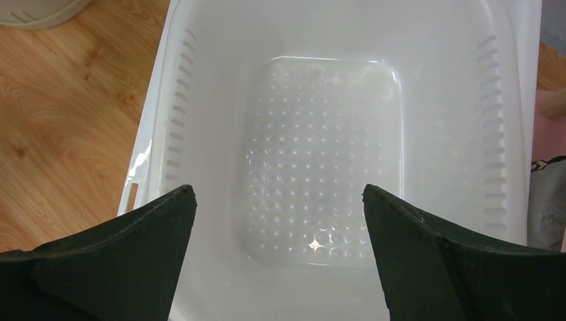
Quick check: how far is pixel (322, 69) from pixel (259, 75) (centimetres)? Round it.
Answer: My estimate is 9 centimetres.
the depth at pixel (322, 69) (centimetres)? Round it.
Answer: That's 39 centimetres.
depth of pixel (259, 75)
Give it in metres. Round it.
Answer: Somewhere near 0.39 metres.
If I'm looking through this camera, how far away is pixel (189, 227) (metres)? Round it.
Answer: It's about 0.14 metres away.
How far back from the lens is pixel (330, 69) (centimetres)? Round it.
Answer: It's roughly 39 centimetres from the lens.
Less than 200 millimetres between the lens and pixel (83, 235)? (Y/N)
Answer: Y.
